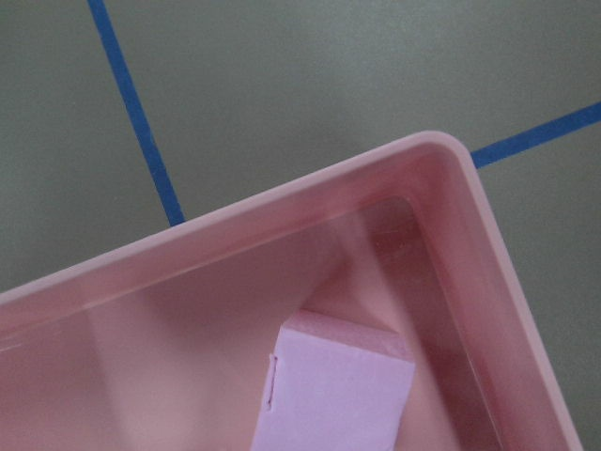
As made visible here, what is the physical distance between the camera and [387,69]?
0.832 ft

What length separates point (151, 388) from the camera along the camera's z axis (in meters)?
0.266

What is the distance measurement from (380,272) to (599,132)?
143 mm

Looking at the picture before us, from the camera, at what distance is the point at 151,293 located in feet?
0.878

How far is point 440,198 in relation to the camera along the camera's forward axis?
193 mm

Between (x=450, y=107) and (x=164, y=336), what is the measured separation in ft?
0.713

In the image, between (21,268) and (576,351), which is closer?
(576,351)

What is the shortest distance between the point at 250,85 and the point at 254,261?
0.107 metres

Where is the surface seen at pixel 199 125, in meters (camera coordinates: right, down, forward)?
(-0.063, -0.061, 0.268)

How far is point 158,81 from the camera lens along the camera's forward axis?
0.895 feet

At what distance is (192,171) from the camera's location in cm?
26.8

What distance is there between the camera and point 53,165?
281 mm

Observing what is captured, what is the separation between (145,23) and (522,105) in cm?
23.4

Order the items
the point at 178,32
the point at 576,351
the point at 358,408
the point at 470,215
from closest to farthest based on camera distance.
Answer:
the point at 470,215, the point at 358,408, the point at 576,351, the point at 178,32

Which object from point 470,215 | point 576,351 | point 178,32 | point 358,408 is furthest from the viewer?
point 178,32

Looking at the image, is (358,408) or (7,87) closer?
(358,408)

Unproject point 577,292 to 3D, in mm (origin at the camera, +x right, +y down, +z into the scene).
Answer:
(151, 38, 236)

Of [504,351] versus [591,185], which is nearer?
[504,351]

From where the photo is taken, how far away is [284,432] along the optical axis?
17.9cm

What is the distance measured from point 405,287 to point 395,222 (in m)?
0.038

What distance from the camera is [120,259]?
159 mm

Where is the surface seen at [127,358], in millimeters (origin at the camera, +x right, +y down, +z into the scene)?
(-108, 83, 269)

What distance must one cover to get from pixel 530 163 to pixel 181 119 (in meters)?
0.206
